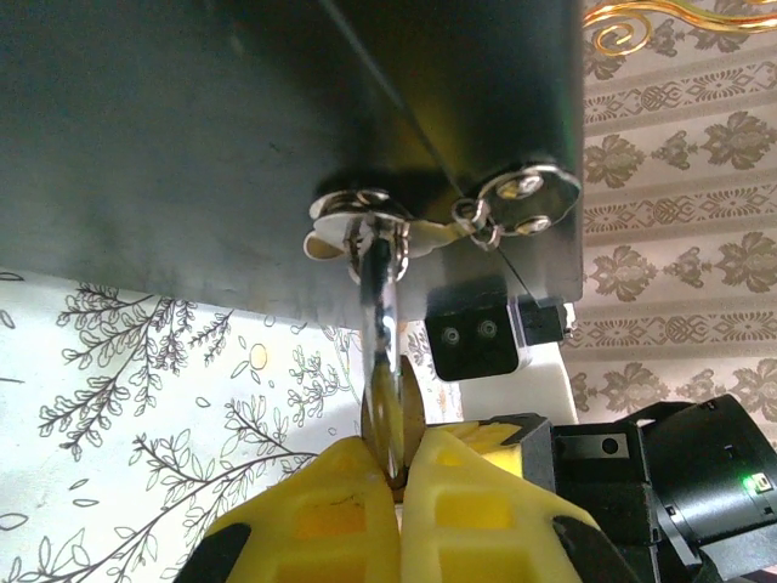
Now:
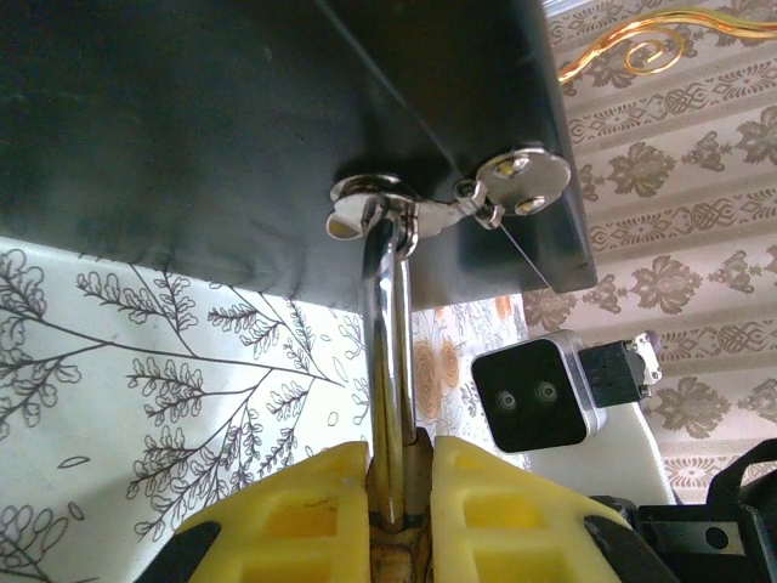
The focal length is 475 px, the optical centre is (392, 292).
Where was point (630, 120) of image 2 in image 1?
[607, 112]
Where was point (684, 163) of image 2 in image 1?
[653, 158]
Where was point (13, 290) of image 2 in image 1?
out of view
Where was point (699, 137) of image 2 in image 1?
[670, 135]
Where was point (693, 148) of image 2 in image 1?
[663, 145]
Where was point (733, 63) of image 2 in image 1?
[709, 67]
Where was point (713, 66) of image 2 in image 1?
[690, 67]
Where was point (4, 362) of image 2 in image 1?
out of view
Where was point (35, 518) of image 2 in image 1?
out of view
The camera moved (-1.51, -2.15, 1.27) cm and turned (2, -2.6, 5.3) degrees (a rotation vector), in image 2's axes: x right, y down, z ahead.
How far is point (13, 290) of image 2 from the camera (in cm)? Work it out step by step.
Match in image 1: out of view, so can't triangulate
Estimated depth: about 7.6 cm
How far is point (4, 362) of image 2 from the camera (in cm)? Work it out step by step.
Match in image 1: out of view, so can't triangulate
Estimated depth: about 7.3 cm
